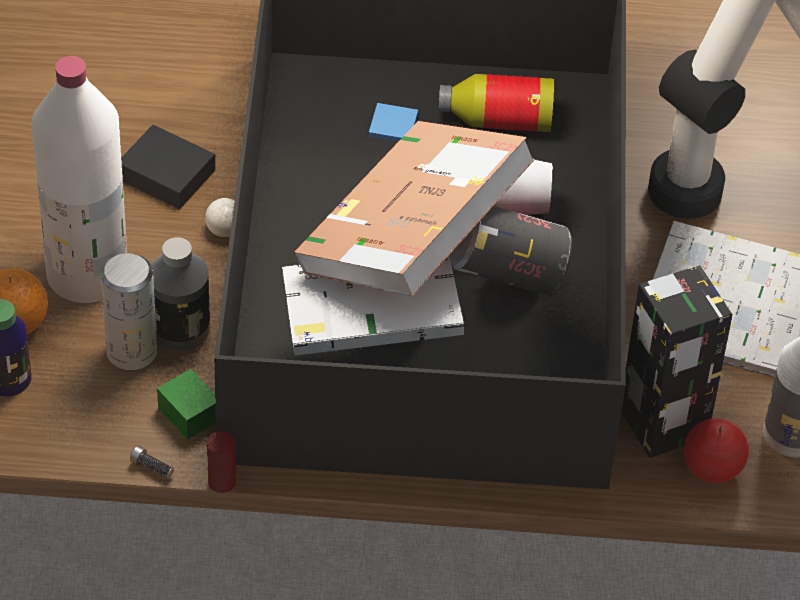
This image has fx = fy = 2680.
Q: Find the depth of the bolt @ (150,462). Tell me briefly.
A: The distance from the camera to the bolt @ (150,462) is 272 cm.
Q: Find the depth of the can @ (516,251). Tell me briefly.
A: The distance from the camera to the can @ (516,251) is 273 cm.
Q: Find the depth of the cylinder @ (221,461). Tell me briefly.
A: The distance from the camera to the cylinder @ (221,461) is 267 cm.
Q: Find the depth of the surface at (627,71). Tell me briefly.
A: The distance from the camera to the surface at (627,71) is 312 cm.
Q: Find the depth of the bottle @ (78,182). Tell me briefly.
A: The distance from the camera to the bottle @ (78,182) is 272 cm.
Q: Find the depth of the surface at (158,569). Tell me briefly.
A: The distance from the camera to the surface at (158,569) is 349 cm.
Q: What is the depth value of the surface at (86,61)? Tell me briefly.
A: From the lens, the surface at (86,61) is about 310 cm away.
